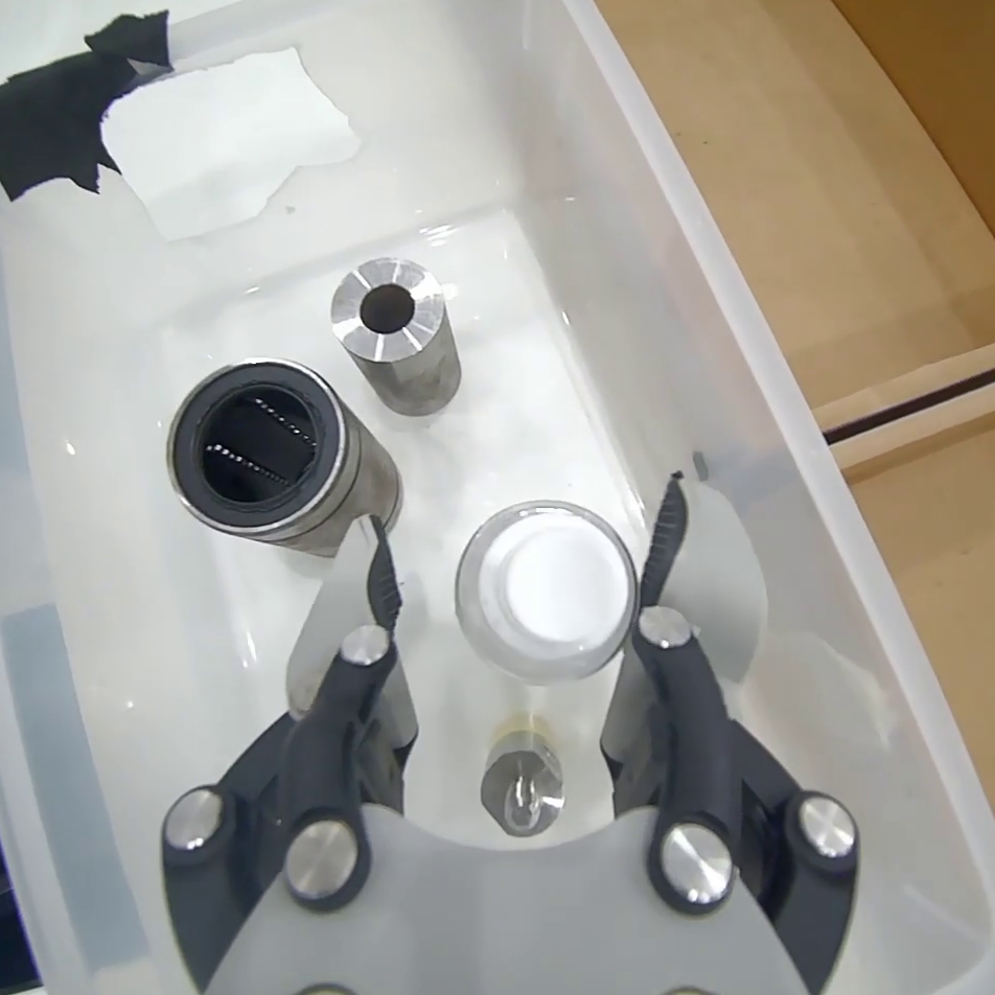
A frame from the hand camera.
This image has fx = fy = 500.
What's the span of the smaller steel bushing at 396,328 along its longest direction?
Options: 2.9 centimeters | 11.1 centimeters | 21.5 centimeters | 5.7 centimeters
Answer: 5.7 centimeters
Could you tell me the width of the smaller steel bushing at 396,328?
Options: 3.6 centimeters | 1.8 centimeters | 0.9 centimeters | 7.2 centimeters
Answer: 3.6 centimeters
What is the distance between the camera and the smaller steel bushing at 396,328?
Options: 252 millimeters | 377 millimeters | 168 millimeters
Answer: 168 millimeters
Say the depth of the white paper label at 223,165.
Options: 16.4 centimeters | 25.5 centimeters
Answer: 16.4 centimeters
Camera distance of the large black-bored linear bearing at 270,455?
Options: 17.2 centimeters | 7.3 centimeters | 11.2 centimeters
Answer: 17.2 centimeters
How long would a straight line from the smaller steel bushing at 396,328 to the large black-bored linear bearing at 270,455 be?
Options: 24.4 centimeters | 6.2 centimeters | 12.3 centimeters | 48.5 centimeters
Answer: 6.2 centimeters
